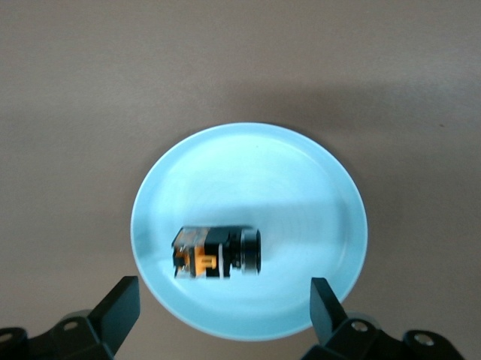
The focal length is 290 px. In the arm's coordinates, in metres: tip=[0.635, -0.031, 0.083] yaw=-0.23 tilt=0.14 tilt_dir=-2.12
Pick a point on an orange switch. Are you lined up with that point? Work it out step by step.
Orange switch: at (216, 254)
Going straight down, the gripper lands at: (231, 253)
Offset right in the image ≈ -0.011 m
Offset up in the image ≈ -0.002 m
Image right, in the arm's axes = (cos(yaw), sin(yaw)) = (cos(-0.23), sin(-0.23)) = (0.974, -0.228)
Image up, in the arm's axes = (-sin(yaw), cos(yaw)) = (0.228, 0.974)
Move = offset right × image right + offset up × image up = -0.011 × (0.974, -0.228) + (-0.002) × (0.228, 0.974) = (-0.011, 0.001) m
Target = tip + move = (0.635, -0.031) + (-0.011, 0.001) = (0.624, -0.030) m
Length of the move = √((-0.011)² + 0.001²) = 0.011 m
Lined up (within 0.02 m)? 0.011 < 0.02, so yes
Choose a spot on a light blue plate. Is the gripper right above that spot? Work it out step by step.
Light blue plate: at (248, 146)
Going straight down, the gripper lands at: (231, 253)
Offset right in the image ≈ 0.012 m
Offset up in the image ≈ 0.075 m
Image right, in the arm's axes = (cos(yaw), sin(yaw)) = (cos(-0.23), sin(-0.23)) = (0.974, -0.228)
Image up, in the arm's axes = (-sin(yaw), cos(yaw)) = (0.228, 0.974)
Move = offset right × image right + offset up × image up = 0.012 × (0.974, -0.228) + 0.075 × (0.228, 0.974) = (0.029, 0.070) m
Target = tip + move = (0.635, -0.031) + (0.029, 0.070) = (0.664, 0.039) m
Length of the move = √(0.029² + 0.070²) = 0.076 m
Lined up (within 0.02 m)? 0.076 ≥ 0.02, so no
